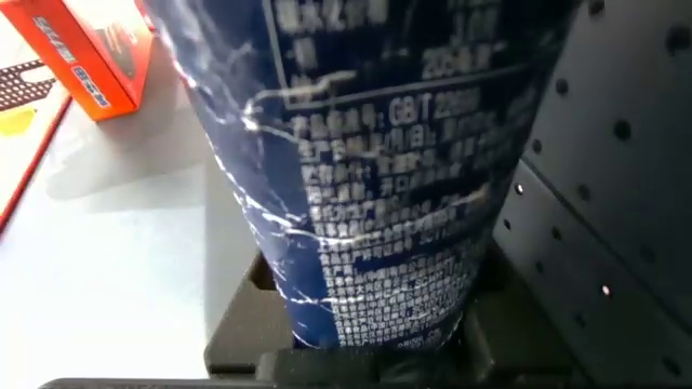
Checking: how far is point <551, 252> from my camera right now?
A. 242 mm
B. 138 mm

B

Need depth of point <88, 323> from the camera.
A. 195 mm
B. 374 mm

A

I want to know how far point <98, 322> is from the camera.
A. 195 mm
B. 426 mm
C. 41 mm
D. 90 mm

A

